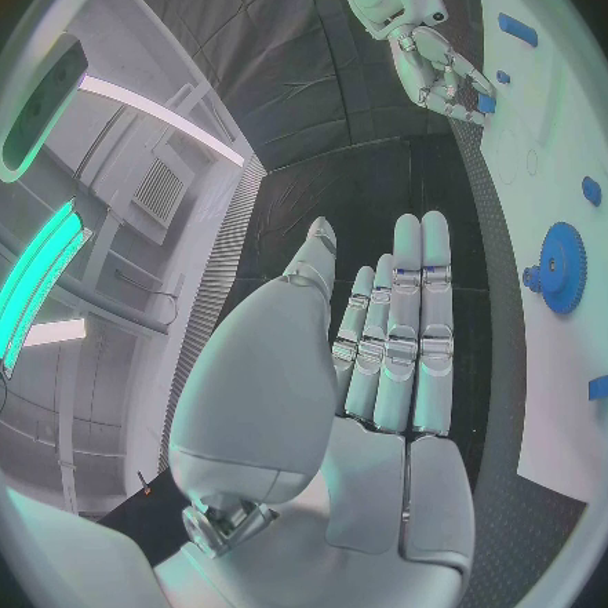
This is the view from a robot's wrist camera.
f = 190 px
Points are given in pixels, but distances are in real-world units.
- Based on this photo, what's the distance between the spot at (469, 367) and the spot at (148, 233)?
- About 258.6 cm, straight-line.
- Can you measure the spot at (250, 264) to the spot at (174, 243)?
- That's roughly 142.0 cm.
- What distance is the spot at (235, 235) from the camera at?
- Depth: 128.0 cm.
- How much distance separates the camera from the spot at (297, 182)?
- 111.3 cm, roughly.
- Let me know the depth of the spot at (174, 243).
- The spot at (174, 243) sits about 181.6 cm away.
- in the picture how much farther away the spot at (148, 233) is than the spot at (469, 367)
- 103.7 cm.
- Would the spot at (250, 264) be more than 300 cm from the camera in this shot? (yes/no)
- No
